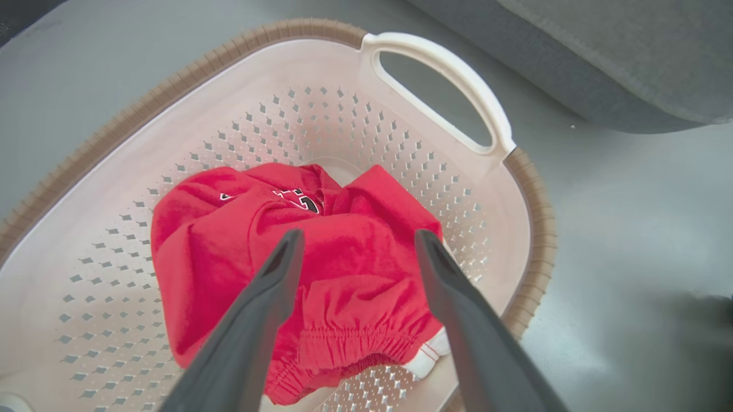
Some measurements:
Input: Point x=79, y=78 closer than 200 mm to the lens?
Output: no
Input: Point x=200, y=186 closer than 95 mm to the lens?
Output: no
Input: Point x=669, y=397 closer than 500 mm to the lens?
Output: yes
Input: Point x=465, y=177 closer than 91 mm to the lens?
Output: no
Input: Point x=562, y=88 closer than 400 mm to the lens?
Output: yes
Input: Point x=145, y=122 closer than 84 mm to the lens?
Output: no
